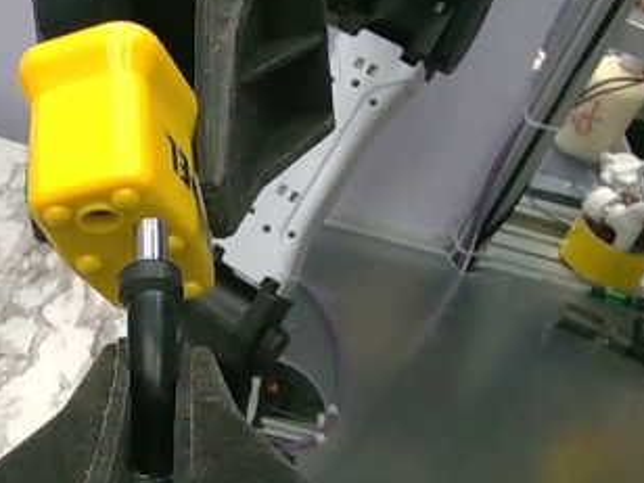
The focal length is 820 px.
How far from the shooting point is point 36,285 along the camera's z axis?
713 mm

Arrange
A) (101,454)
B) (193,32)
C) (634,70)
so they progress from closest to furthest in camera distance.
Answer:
(101,454), (193,32), (634,70)

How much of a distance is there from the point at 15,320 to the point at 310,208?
0.938ft

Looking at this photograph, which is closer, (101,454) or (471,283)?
(101,454)

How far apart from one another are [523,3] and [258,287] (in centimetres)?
38.2

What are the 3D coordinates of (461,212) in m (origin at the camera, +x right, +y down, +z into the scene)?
(0.148, -0.031, 0.929)

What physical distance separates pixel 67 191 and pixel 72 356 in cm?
57.5

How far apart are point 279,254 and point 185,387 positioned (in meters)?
0.465

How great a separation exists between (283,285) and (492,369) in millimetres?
318

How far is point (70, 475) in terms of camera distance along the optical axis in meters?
0.084

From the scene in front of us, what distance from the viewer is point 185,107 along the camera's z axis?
0.157 m

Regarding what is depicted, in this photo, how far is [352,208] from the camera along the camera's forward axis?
36.51 inches

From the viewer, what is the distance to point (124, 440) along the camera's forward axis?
0.381 ft

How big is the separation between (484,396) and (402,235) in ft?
0.697

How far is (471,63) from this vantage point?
32.01 inches

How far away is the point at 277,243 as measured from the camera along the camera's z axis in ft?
1.923

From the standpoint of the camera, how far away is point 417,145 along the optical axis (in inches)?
34.48

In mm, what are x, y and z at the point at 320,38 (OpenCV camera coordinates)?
(-1, -52, 215)

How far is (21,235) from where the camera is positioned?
0.752 m

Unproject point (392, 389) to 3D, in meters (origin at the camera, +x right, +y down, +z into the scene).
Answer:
(0.062, 0.135, 0.761)

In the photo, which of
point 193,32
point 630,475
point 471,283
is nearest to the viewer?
point 193,32

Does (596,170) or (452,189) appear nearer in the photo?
(452,189)
